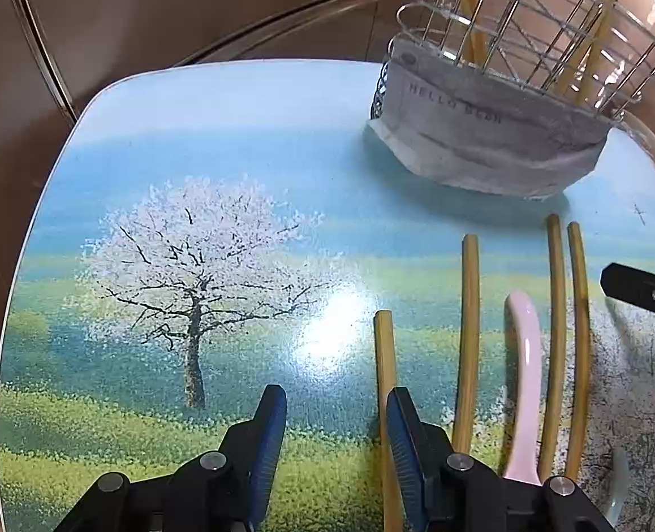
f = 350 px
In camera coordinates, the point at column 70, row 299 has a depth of 162 millimetres.
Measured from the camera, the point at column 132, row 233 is 184 millimetres away.
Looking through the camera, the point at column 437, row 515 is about 58 millimetres away.
